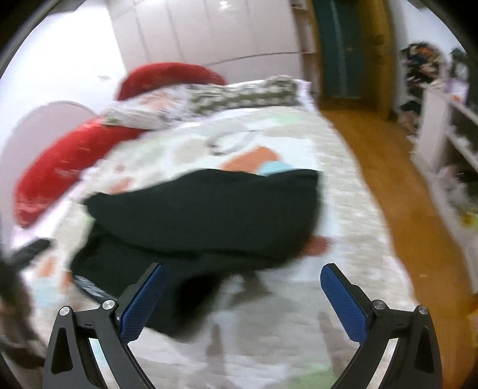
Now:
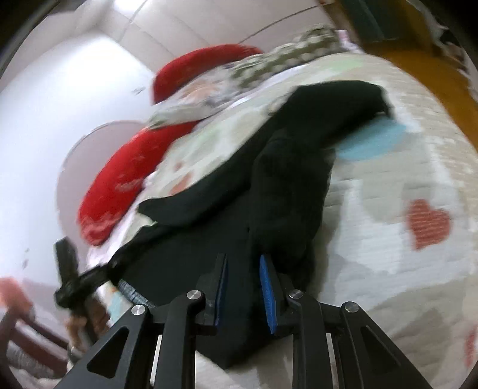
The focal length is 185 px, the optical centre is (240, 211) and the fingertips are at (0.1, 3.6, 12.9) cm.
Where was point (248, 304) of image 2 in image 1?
[177, 283]
